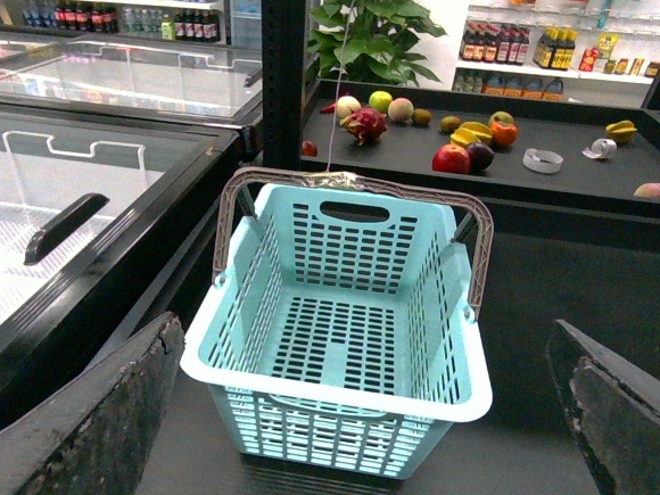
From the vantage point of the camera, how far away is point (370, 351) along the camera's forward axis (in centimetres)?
69.7

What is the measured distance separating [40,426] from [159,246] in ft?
2.191

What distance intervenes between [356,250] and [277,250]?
0.425ft

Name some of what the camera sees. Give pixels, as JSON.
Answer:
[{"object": "basket", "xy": [341, 392]}, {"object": "glass freezer", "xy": [79, 191]}]

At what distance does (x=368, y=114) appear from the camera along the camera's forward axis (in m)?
1.368

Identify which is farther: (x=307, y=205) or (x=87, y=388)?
(x=307, y=205)

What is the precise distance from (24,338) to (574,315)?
82.1 cm

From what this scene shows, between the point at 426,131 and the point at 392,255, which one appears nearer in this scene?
the point at 392,255

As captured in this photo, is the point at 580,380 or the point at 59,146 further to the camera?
the point at 59,146

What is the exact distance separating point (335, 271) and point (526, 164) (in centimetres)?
85.9

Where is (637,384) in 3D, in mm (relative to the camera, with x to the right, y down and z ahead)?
(53, 24, 80)

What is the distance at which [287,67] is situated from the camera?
92.1cm

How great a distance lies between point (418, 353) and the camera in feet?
2.072

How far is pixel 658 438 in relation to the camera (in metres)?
0.072

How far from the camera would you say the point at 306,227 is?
28.85 inches

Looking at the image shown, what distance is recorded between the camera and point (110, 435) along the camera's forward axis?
75mm

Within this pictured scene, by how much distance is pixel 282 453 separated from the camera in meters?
0.515

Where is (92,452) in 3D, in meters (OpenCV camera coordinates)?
(-0.037, 0.032, 0.070)
